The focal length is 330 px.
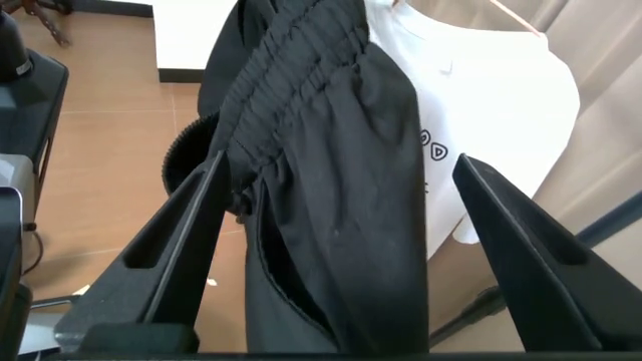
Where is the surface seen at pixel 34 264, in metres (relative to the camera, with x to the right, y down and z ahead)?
(-0.975, 0.281, 1.081)

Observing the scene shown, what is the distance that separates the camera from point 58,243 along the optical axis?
45.43 inches

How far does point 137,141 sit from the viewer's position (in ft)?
5.167

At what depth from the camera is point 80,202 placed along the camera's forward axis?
1.279 m

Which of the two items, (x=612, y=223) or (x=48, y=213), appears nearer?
(x=612, y=223)

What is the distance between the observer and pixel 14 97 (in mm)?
421

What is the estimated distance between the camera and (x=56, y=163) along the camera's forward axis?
135.8cm

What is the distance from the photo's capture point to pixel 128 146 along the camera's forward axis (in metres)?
1.534

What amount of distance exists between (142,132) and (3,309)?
146.3 centimetres

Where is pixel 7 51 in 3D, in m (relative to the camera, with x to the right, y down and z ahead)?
(-0.402, -0.169, 0.407)

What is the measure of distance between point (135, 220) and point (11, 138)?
99.3 centimetres

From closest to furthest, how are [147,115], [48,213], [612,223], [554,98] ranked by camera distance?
[612,223] < [554,98] < [48,213] < [147,115]

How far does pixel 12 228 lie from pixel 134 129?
1434mm

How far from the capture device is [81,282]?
108.8cm

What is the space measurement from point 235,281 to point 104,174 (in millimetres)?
757

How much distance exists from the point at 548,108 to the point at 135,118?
178.8 centimetres

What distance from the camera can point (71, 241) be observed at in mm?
1172

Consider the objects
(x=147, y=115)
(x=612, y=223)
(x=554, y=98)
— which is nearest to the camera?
(x=612, y=223)

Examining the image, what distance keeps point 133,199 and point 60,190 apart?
276 mm

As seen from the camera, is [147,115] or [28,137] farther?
[147,115]

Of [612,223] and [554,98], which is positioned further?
[554,98]

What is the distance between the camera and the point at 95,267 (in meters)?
1.134

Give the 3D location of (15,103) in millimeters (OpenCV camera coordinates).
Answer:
(-405, -105, 420)
